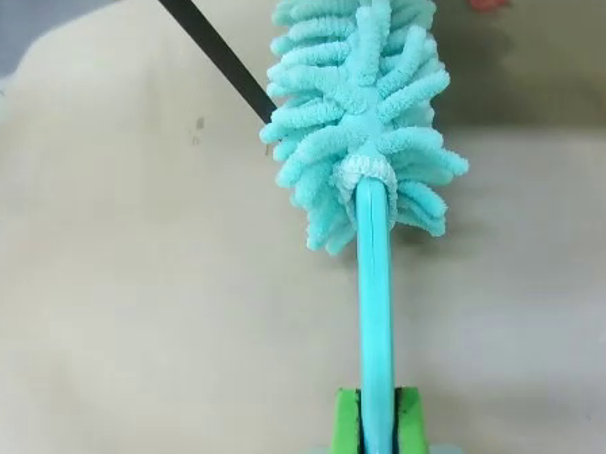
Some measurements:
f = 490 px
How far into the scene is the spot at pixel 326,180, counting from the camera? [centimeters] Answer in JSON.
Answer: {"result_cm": 16.1}
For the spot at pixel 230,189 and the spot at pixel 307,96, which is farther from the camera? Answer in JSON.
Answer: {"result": "spot at pixel 230,189"}
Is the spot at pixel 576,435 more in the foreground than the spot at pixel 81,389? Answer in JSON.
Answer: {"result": true}
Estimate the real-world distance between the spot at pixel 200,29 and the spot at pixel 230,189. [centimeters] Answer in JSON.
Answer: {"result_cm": 12.9}
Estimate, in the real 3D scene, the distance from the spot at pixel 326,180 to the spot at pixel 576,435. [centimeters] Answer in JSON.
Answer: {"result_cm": 15.4}
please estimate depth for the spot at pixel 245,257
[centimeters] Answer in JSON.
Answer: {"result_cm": 27.3}
